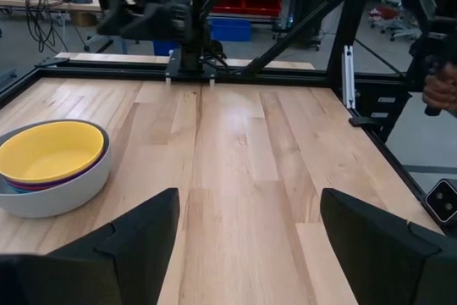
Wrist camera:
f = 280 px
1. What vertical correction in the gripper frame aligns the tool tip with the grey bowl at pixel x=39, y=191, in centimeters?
down 9.3 cm
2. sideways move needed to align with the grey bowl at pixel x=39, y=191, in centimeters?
left 23.4 cm
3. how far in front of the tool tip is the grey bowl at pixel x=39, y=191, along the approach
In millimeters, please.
192 mm
